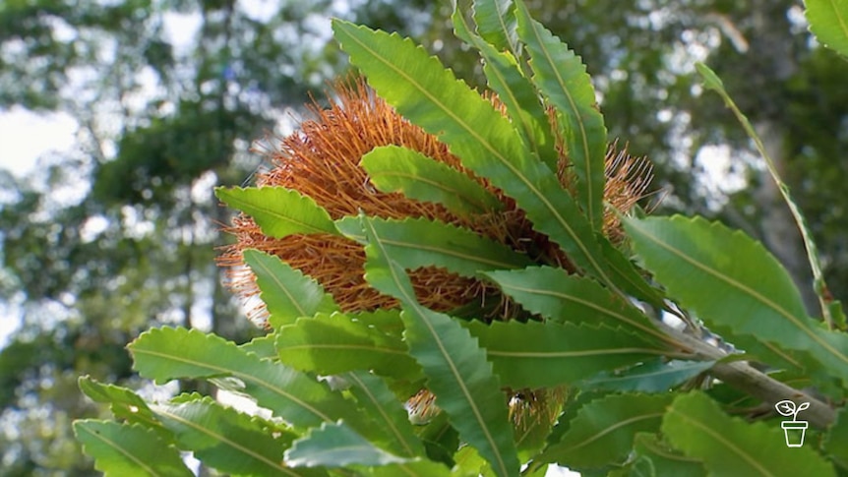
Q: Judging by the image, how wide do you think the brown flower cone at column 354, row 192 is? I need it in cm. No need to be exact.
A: 10
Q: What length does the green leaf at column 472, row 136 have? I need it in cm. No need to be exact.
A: 13
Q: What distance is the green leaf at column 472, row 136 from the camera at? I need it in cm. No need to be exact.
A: 49
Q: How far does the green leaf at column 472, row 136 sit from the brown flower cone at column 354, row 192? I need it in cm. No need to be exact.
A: 5
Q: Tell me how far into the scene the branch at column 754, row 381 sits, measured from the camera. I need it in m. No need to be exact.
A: 0.47
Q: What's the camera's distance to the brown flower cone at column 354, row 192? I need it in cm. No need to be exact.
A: 51
